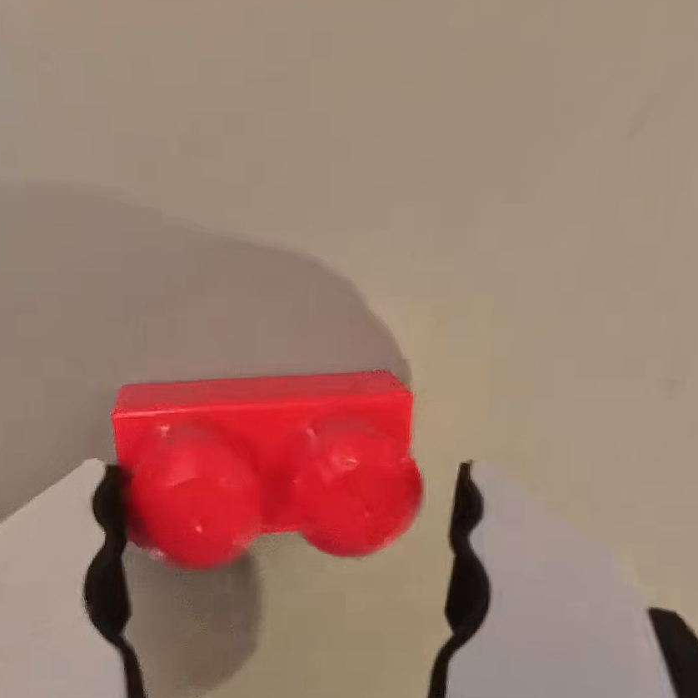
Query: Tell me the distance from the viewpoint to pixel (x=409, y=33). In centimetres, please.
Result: 15.0
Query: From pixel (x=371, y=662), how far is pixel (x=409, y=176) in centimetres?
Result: 12.9
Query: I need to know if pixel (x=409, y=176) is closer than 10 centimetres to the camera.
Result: nope
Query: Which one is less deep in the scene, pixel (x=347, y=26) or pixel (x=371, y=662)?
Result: pixel (x=347, y=26)
